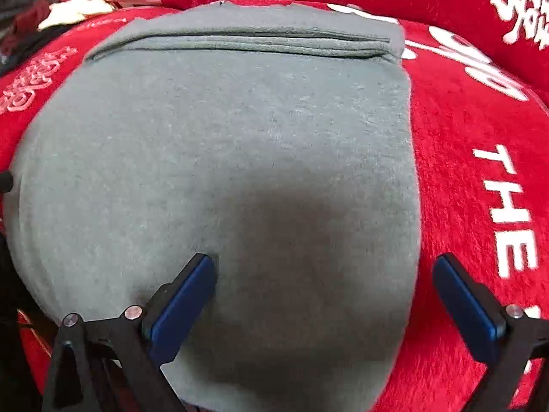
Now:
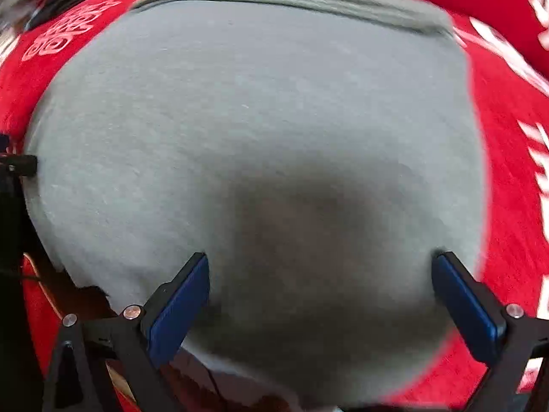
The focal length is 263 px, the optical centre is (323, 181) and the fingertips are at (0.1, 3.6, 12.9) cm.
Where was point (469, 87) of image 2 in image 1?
[408, 115]
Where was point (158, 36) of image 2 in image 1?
[114, 86]
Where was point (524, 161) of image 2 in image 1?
[473, 192]
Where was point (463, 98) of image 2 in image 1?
[401, 129]
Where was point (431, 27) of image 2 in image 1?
[373, 51]
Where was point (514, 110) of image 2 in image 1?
[465, 129]
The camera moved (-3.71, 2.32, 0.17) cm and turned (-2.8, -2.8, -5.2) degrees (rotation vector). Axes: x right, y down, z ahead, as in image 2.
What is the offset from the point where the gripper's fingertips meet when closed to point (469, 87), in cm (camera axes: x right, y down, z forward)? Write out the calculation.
Match in image 1: (408, 115)
Lens distortion: too large to triangulate
Depth ≈ 16.7 cm
Right of the camera ≈ 11.0 cm
Down from the camera ≈ -7.1 cm
Offset = (right, down, depth) - fingertips = (11.0, -7.1, 16.7) - (0.1, 3.6, 12.9) = (10.9, -10.7, 3.8) cm
Would closing now pinch that exact spot? no
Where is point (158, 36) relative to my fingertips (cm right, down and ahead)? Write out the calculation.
Match in image 1: (114, 86)
Lens distortion: too large to triangulate
Depth ≈ 16.9 cm
Right of the camera ≈ -14.4 cm
Down from the camera ≈ -12.7 cm
Offset = (right, down, depth) - fingertips = (-14.4, -12.7, 16.9) - (0.1, 3.6, 12.9) = (-14.5, -16.3, 4.0) cm
Would closing now pinch that exact spot? no
